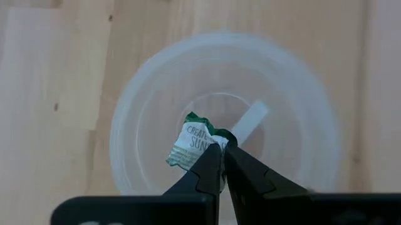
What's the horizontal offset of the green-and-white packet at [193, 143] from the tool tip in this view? Relative to the jaws, the side-to-side position of the green-and-white packet at [193, 143] is 0.015 m left.
